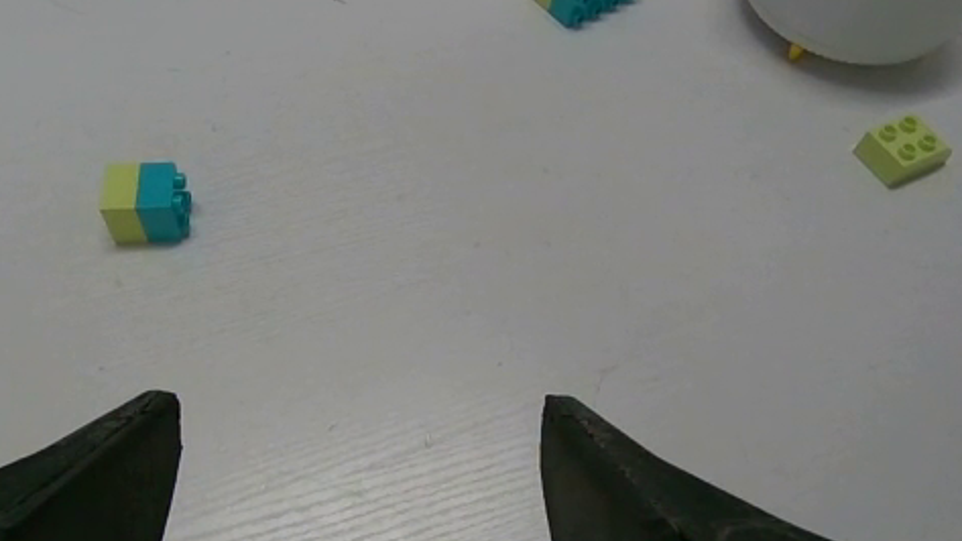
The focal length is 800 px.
- What does the small green lego @ (904, 149) measure across? [centimeters] Digits only.
= 4.1
- Estimate how far from the lens the small green lego @ (904, 149) is. [centimeters] Digits only.
= 46.8
